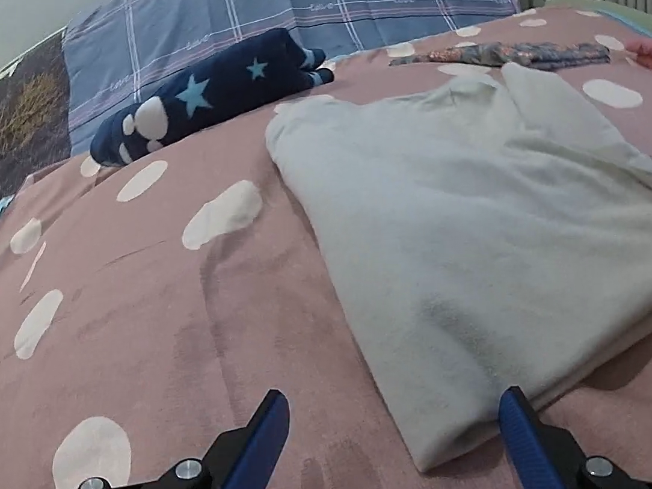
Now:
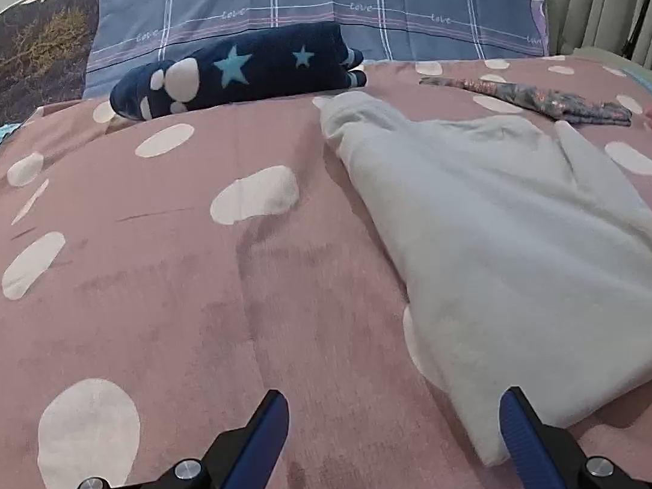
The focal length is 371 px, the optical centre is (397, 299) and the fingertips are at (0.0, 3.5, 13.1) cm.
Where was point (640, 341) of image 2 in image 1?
[630, 285]
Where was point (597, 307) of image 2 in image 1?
[568, 254]
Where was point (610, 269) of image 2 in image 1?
[579, 211]
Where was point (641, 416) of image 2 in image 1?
[646, 371]
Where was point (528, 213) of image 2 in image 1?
[484, 169]
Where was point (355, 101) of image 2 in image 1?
[306, 102]
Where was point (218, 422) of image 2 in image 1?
[191, 439]
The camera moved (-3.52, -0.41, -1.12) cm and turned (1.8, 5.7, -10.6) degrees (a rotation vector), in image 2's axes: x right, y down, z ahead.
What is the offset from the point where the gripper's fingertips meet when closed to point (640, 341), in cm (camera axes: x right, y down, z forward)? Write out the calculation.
Match in image 1: (630, 285)
Lens distortion: too large to triangulate
Depth by eye ~ 15.9 cm
Right of the camera ~ 12.4 cm
Down from the camera ~ 2.1 cm
Offset = (right, down, depth) - fingertips = (12.4, 2.1, 15.9) - (0.0, 3.5, 13.1) = (12.4, -1.4, 2.8) cm
Is that point where the fingertips would close? no
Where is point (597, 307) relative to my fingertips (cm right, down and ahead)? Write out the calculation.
Match in image 1: (568, 254)
Lens distortion: too large to triangulate
Depth by eye ~ 16.7 cm
Right of the camera ~ 10.1 cm
Down from the camera ~ 0.4 cm
Offset = (right, down, depth) - fingertips = (10.1, 0.4, 16.7) - (0.0, 3.5, 13.1) = (10.1, -3.1, 3.6) cm
Is that point where the fingertips would close? no
